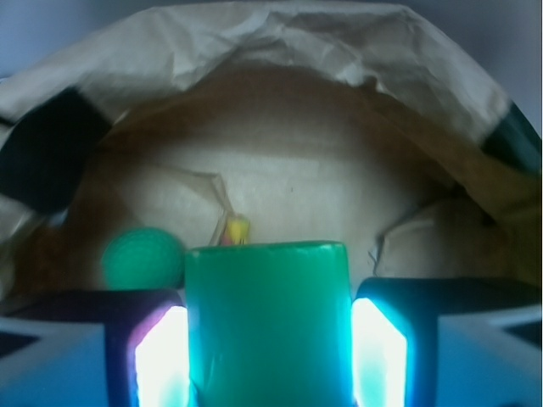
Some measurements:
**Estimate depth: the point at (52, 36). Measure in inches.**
~6.2 in

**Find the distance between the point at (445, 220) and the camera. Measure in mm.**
~182 mm

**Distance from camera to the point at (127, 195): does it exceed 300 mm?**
No

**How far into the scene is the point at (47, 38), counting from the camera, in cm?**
~15.7 cm

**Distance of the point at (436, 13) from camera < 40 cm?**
Yes

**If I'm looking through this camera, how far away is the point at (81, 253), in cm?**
~16.7 cm

